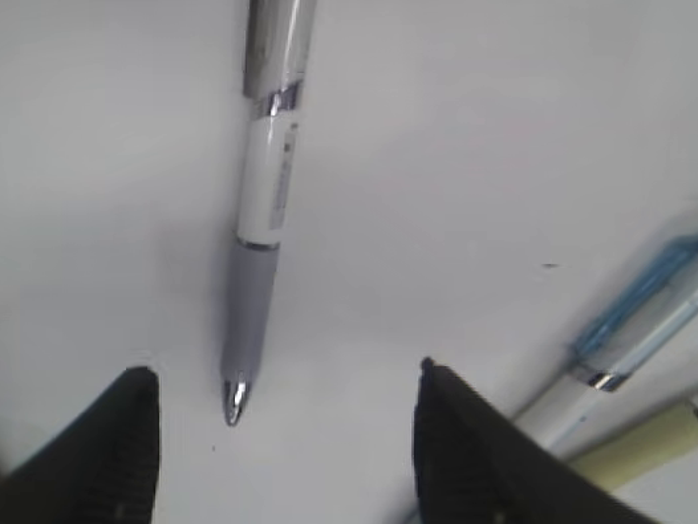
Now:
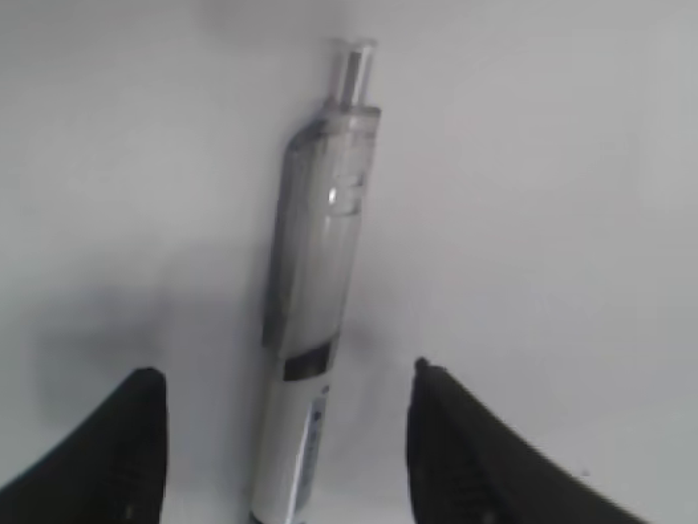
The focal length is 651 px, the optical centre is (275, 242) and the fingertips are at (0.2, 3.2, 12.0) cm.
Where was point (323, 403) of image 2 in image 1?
[292, 139]
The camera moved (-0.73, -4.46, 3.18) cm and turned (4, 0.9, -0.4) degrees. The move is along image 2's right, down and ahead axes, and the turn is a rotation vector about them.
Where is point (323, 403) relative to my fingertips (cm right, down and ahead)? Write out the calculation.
Same point in image 1: (292, 139)
Lens distortion: small
Corrected for the turn = (292, 139) rotated by (-4, -0.9, 0.4) degrees = (282, 185)
Shift in y = 185 − 403 = -218 px
Pixels from centre = 185 − 242 = -57 px
Depth = (focal length × move down − pixels from centre × move ahead) ÷ shift = (651 × (-4.46) − (-57) × 3.18) ÷ (-218) = (-2903.46 − (-181.26)) ÷ (-218) = -2722.2 ÷ (-218) = 12.5 cm
Right of the camera = (x − centre x) × depth ÷ focal length = (323 − 275) × 12.5 ÷ 651 = 0.9 cm
Down from the camera = (y − centre y) × depth ÷ focal length = (403 − 242) × 12.5 ÷ 651 = 3.1 cm
Offset = (right, down, depth) − fingertips = (0.9, 3.1, 12.5) − (0.2, 3.2, 12.0) = (0.7, -0.1, 0.5) cm
Between the fingers? yes
